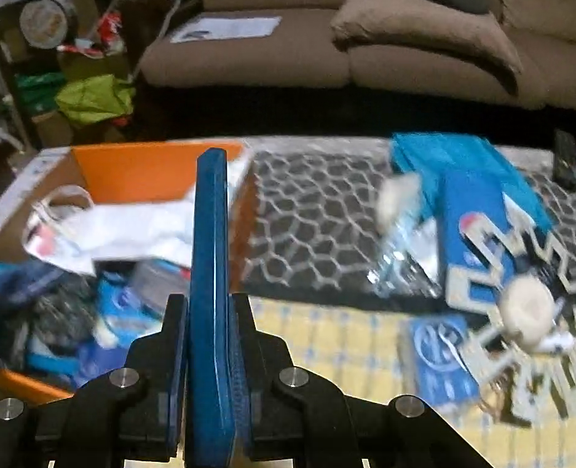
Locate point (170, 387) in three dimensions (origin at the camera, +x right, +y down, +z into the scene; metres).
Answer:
(-0.024, 0.034, 0.076)

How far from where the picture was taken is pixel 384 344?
32.5cm

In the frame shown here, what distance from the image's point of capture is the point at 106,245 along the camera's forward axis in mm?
304

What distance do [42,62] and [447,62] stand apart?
1528 millimetres

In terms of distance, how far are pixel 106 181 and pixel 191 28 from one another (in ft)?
2.872

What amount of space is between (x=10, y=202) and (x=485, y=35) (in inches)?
48.19

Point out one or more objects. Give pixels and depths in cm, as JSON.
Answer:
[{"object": "teal pouch", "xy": [453, 155], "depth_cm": 47.5}, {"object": "white snowflake ornament", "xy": [522, 308], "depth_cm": 28.6}, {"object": "dark blue flat bar", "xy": [211, 290], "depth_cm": 11.5}, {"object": "blue round-logo packet", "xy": [442, 351], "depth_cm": 28.5}, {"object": "yellow checked cloth", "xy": [440, 459], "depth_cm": 5.9}]

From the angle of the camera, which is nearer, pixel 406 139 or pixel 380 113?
pixel 406 139

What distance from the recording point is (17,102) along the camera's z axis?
0.950 meters

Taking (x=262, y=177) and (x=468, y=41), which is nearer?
(x=262, y=177)

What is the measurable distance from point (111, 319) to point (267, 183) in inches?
10.86

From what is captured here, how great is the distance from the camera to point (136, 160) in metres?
0.416

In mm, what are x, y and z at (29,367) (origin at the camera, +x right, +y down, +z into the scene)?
(-217, 124, 259)

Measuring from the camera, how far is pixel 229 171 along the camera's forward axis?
0.342 m

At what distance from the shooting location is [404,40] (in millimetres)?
857

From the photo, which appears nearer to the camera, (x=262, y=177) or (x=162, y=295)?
(x=162, y=295)

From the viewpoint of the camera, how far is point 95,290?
294mm

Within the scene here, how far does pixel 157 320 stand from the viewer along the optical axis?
0.292 meters
